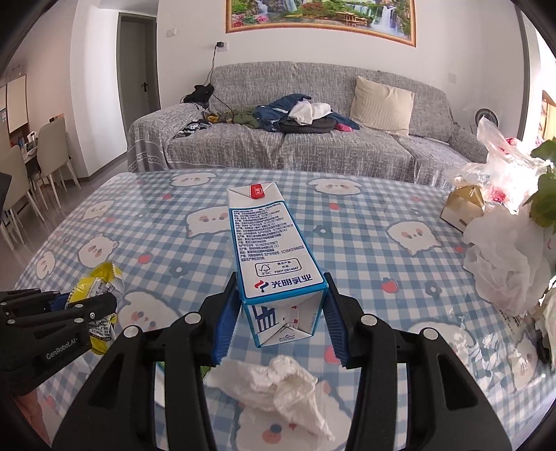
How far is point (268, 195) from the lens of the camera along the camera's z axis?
158mm

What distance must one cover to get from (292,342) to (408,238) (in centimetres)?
25.2

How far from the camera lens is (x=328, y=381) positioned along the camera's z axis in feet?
0.51

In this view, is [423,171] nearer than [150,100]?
Yes

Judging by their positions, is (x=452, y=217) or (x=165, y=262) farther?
(x=452, y=217)

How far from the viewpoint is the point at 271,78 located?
50.16 inches

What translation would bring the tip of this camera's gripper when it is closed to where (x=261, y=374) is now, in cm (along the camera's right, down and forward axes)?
(-1.8, 7.5, 0.3)

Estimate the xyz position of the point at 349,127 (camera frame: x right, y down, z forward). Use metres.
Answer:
(0.376, -0.565, 1.091)

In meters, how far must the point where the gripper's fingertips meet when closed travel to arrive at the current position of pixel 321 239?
0.19

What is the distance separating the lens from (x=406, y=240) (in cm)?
31.0

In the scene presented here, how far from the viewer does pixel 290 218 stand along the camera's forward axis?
0.14 m

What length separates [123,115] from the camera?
202.9 cm

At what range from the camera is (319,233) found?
322 millimetres

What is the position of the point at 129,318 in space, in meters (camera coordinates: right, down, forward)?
(-0.185, 0.111, 0.191)

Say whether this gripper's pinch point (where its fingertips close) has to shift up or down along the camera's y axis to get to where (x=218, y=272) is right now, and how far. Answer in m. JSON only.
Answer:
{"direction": "down", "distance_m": 0.022}

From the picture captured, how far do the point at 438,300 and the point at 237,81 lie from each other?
1680mm

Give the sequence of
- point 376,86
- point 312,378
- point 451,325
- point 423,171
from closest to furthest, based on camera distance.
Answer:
point 312,378 → point 451,325 → point 423,171 → point 376,86

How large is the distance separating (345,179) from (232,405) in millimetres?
471

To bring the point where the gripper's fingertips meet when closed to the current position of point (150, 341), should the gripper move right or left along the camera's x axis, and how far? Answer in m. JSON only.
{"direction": "left", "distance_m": 0.052}

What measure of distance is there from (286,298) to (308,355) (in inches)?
4.96

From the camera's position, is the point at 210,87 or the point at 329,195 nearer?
the point at 329,195

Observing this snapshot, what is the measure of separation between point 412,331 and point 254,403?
18.1 centimetres

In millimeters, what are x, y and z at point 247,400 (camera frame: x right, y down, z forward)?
(-31, 152, 139)

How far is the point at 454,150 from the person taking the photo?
3.777ft

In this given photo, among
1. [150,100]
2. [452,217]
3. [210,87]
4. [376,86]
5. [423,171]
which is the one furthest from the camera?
[150,100]

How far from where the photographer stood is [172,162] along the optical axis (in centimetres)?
102.0

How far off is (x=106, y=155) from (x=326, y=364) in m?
3.13
